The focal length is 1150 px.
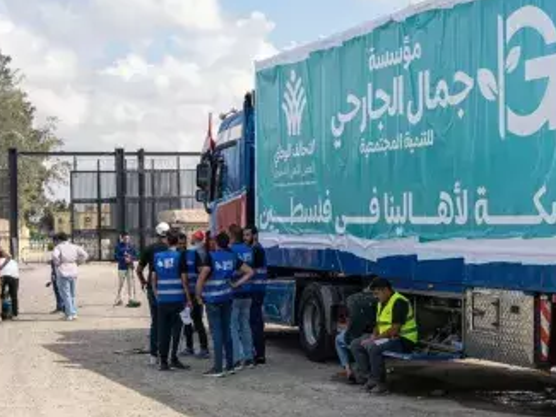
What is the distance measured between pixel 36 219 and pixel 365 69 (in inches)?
2489

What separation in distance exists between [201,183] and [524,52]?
31.8 ft

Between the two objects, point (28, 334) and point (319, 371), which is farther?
point (28, 334)

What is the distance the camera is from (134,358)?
1498 centimetres

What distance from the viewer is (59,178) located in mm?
71963

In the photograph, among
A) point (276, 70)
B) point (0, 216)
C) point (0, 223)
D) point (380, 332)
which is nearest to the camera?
point (380, 332)

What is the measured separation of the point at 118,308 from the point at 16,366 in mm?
10079

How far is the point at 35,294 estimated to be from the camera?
96.9 ft

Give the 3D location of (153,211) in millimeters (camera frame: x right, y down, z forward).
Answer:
(-4264, 90, 39219)

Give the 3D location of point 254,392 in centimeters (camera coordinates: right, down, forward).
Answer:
(-25, 189, 1179)

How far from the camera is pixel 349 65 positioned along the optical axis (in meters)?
13.2

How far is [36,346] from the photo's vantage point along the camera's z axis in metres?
16.8

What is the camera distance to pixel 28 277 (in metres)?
38.1

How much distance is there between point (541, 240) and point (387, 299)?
2595mm

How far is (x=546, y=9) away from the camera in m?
9.46

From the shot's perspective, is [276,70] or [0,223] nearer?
[276,70]

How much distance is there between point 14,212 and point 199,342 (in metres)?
18.7

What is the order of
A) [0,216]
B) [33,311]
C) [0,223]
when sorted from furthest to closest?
[0,223] > [0,216] > [33,311]

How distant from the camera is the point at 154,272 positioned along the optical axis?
1368 centimetres

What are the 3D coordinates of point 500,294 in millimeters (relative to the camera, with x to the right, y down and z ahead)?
(1996, 776, 10304)

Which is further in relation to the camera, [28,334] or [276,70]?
[28,334]

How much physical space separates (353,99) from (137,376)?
4.00 metres

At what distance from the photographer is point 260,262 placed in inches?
546
